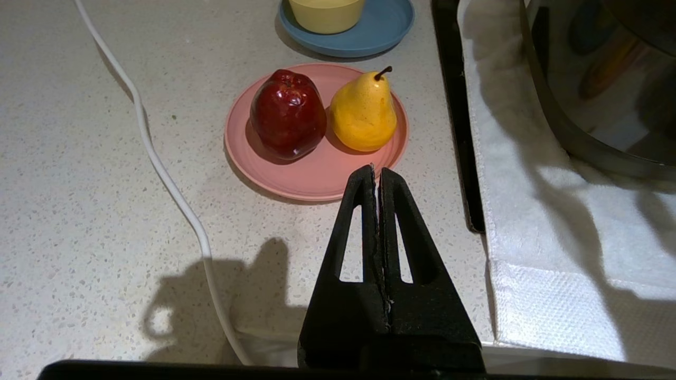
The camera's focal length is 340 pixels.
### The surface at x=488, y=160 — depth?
351 millimetres

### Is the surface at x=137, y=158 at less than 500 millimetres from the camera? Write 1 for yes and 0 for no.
1

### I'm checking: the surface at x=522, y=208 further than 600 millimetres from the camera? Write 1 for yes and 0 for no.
0

